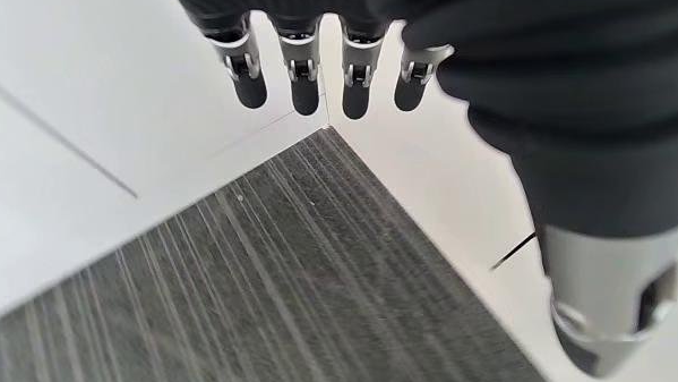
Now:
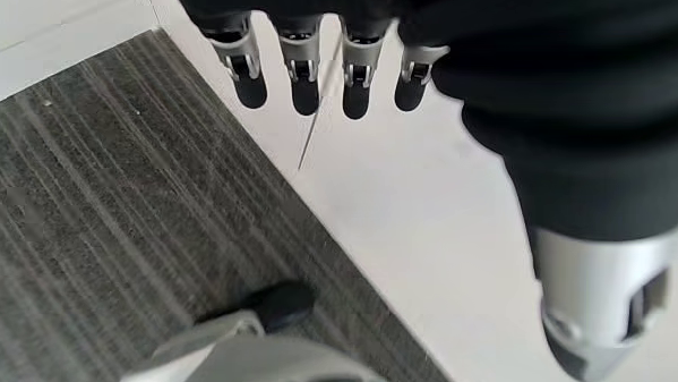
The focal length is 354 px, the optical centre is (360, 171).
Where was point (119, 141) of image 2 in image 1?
[296, 231]
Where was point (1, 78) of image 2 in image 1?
[210, 176]
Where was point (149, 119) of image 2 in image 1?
[322, 210]
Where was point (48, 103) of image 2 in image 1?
[240, 198]
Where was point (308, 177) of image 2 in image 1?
[502, 279]
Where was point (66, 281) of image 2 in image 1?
[242, 378]
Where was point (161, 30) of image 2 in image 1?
[331, 127]
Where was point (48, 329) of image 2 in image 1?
out of view
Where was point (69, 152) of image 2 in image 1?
[254, 242]
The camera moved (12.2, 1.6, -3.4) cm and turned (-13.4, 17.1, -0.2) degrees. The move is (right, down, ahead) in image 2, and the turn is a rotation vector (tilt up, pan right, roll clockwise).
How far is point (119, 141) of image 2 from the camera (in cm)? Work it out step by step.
Same point in image 1: (296, 231)
Lens distortion: small
Without the rotation = (296, 231) rotated by (13.4, -17.1, 0.2) degrees = (178, 148)
Disparity in x = 178 - 119 = 59 px
Pixels from centre = 178 - 360 = -182 px
Depth = (focal length · move right - pixels from centre · move ahead) / disparity = (354 · 12.2 - (-182) · (-3.4)) / 59 = (4318.8 - 618.8) / 59 = 3700 / 59 = 62.7 cm
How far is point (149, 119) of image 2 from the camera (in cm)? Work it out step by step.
Same point in image 1: (322, 210)
Lens distortion: small
Without the rotation = (322, 210) rotated by (13.4, -17.1, 0.2) degrees = (207, 126)
Disparity in x = 207 - 149 = 58 px
Pixels from centre = 207 - 360 = -153 px
Depth = (focal length · move right - pixels from centre · move ahead) / disparity = (354 · 12.2 - (-153) · (-3.4)) / 58 = (4318.8 - 520.2) / 58 = 3798.6 / 58 = 65.5 cm
